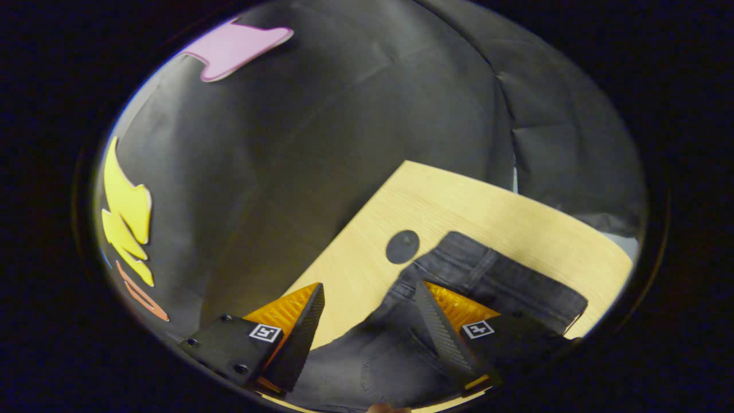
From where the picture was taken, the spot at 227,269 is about 24.3 centimeters away.
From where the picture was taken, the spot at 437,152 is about 33.0 centimeters away.
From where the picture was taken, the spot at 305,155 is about 23.9 centimeters away.
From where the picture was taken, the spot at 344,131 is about 25.0 centimeters away.
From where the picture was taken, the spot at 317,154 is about 24.9 centimeters away.
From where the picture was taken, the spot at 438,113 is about 27.8 centimeters away.
